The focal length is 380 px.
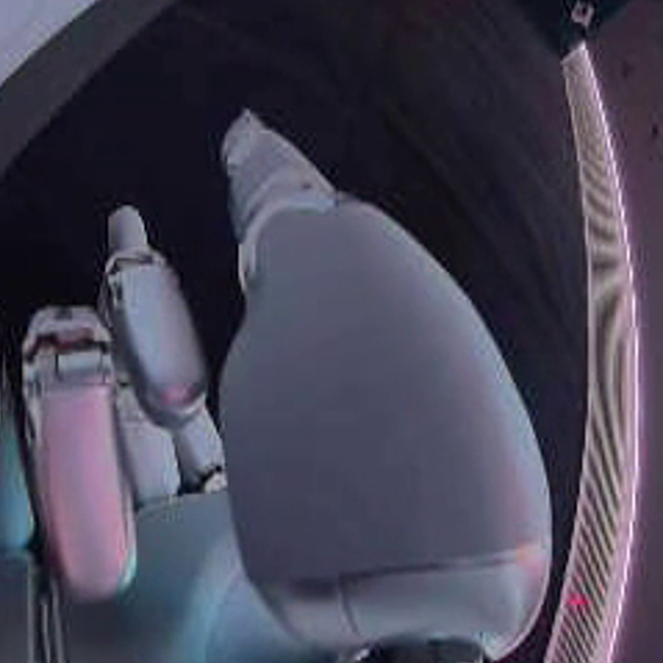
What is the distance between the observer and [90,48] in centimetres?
23.4

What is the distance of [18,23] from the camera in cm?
13.4

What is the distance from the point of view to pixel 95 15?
0.694 ft

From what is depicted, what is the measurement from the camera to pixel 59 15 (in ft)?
0.541

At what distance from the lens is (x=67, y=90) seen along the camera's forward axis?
240 millimetres
